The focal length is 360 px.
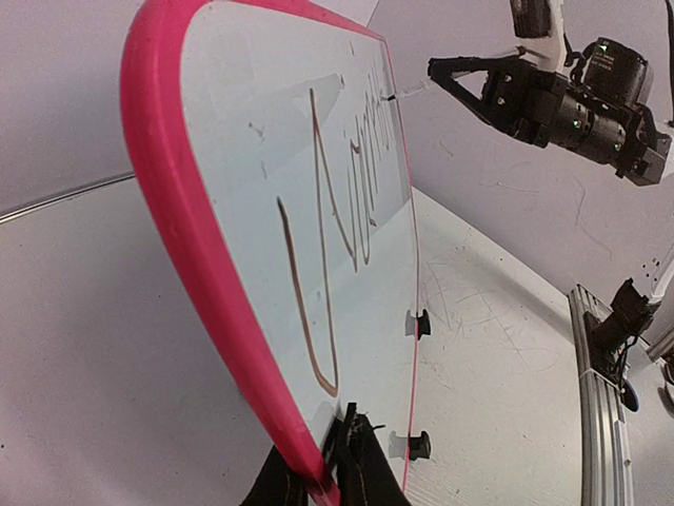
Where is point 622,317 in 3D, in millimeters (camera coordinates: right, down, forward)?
(538, 130, 493)

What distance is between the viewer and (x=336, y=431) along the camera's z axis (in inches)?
3.36

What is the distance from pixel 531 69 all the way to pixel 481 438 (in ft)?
1.158

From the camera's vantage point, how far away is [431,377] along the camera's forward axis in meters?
0.362

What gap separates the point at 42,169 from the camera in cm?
34.5

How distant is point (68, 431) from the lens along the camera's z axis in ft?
0.613

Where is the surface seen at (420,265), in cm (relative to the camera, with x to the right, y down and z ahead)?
(14.1, 2.8, 53.6)

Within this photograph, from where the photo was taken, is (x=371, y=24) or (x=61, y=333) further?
(x=371, y=24)

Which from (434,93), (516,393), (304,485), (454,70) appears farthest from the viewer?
(434,93)

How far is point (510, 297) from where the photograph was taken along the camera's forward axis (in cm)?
57.3

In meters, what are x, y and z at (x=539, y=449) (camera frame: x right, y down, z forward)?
(0.246, 0.236, 0.321)

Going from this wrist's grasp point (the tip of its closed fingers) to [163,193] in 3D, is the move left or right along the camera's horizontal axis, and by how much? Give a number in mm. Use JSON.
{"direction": "left", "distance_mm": 19}

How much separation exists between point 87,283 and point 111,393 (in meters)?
0.120

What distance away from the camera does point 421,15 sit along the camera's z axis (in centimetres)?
69.2

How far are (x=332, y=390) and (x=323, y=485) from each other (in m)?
0.027

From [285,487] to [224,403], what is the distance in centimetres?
22.9

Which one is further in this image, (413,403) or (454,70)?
(413,403)

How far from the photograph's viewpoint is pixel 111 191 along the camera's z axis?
40.3cm

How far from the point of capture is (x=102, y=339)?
256 millimetres

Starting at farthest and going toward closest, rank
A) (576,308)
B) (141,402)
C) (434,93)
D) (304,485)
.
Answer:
(434,93) → (576,308) → (141,402) → (304,485)

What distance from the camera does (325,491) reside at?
6.6cm

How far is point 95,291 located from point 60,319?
4.7 centimetres

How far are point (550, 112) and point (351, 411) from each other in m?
0.266

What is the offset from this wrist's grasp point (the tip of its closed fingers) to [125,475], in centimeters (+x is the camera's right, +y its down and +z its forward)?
(-13.9, 10.5, 9.0)

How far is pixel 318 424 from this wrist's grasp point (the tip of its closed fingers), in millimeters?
22

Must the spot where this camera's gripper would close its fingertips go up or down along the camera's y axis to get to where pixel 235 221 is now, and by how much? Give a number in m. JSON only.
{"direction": "up", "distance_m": 0.055}
